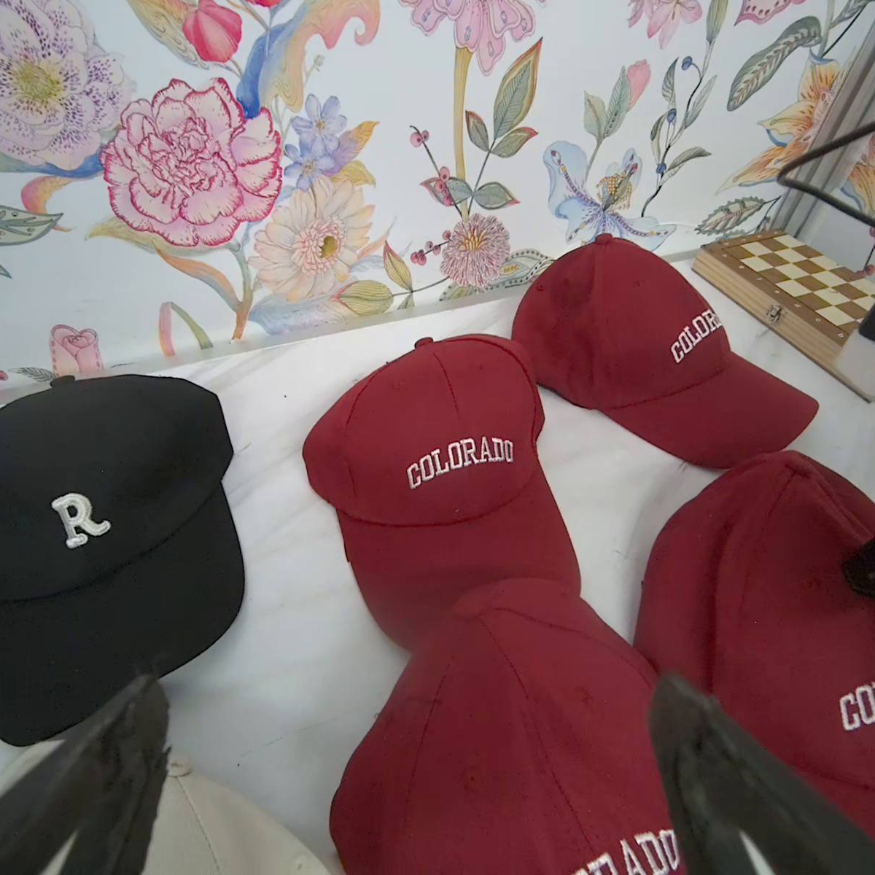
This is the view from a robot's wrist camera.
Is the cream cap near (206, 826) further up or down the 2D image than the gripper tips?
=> Down
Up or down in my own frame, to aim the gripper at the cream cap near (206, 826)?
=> Down
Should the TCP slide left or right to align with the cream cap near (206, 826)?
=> Left
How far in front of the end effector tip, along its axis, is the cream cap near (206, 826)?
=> 4.6 cm
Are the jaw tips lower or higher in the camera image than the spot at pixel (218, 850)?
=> Higher
